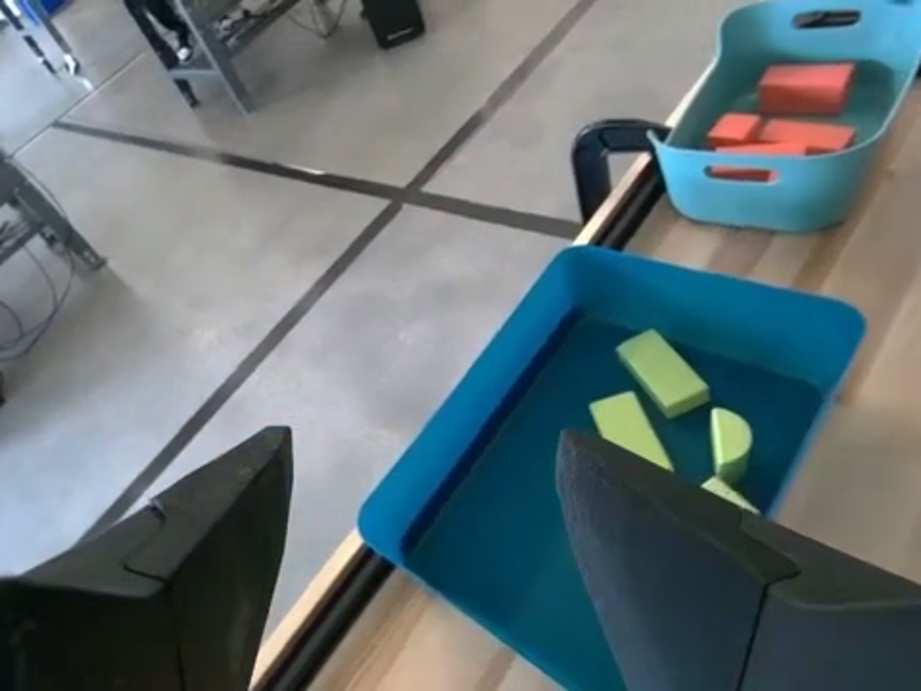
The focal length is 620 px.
(1) how wide would u say the orange cube located at (804,89) is
Solution: 1.6in
(2) Who's farther from the camera here, the blue tray located at (459,517) or the red block located at (735,127)?
Solution: the red block
(3) What's the camera depth reading for the orange cube located at (804,89)?
Solution: 19.8in
(4) What's the spatial distance between the orange cube located at (804,89) and the red block located at (735,127)?
Solution: 2.5in
